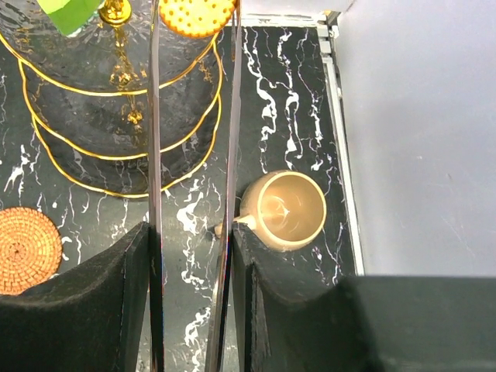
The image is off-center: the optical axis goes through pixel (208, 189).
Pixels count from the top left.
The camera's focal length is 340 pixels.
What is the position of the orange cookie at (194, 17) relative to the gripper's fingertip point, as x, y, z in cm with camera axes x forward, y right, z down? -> (-0.8, 0.2, -9.0)
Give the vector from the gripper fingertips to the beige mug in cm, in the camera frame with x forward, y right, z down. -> (31.6, 11.2, 0.0)
